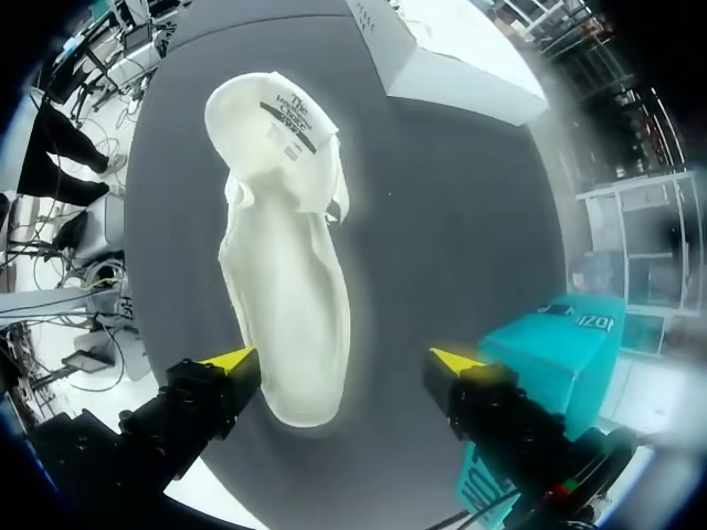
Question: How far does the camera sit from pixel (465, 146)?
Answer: Maybe 27 cm.

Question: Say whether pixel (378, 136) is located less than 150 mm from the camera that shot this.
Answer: No.

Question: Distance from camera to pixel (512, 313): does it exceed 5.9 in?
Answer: Yes.

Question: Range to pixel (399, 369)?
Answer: It's about 24 cm away.

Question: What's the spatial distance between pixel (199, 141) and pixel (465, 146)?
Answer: The distance is about 35 cm.

